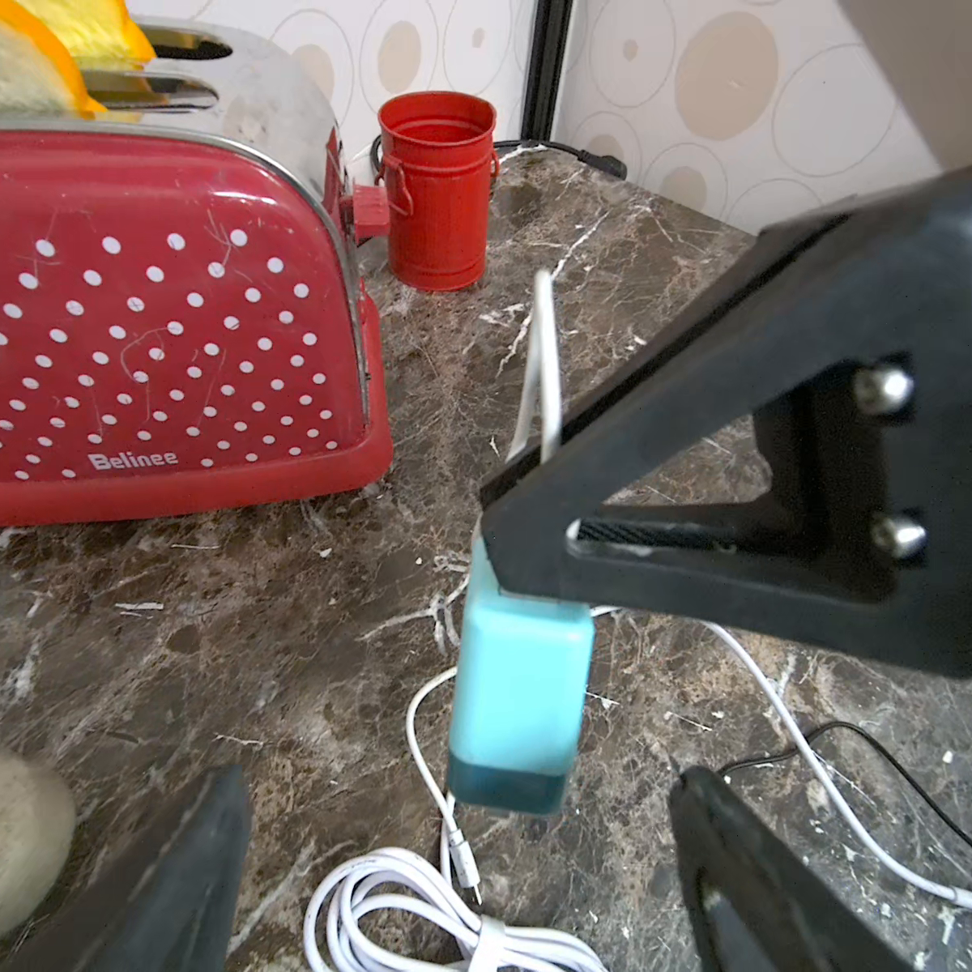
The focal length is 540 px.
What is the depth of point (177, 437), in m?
0.288
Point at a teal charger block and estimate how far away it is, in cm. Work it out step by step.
Location: (524, 659)
Opposite edges: (457, 669), (586, 686)
Span in pixels = √((586 − 457)² + (686 − 669)²) = 130 px
Actual span ≈ 2.6 cm
Depth = focal length × actual span / span in pixels = 540 × 2.6 / 130 = 10.8 cm
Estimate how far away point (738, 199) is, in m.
0.622
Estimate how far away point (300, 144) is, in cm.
25.3
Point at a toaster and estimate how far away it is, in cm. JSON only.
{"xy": [76, 309], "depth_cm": 22.9}
